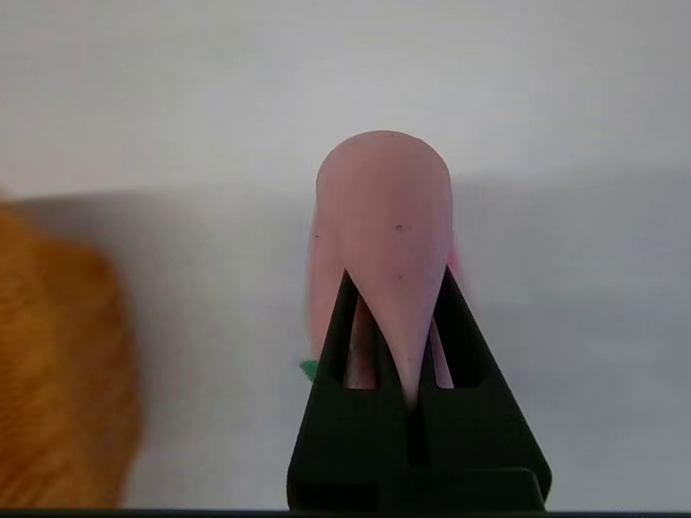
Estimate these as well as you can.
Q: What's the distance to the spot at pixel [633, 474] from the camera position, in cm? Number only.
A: 22.3
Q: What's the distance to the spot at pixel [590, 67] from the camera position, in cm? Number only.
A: 21.2
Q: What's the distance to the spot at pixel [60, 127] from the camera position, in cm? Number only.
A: 20.8
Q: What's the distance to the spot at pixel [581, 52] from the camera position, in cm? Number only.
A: 21.2
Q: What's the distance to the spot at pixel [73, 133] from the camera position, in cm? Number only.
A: 20.9
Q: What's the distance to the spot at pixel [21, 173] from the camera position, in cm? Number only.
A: 20.8
